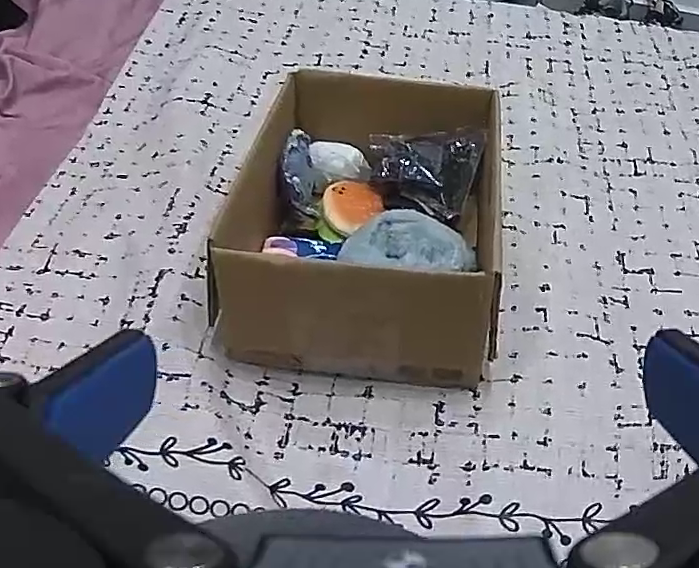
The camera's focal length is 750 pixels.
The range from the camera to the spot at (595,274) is 0.513m.
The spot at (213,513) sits 0.376m from the camera.
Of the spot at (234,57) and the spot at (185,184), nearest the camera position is the spot at (185,184).
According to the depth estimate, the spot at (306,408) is 0.435m from the camera.
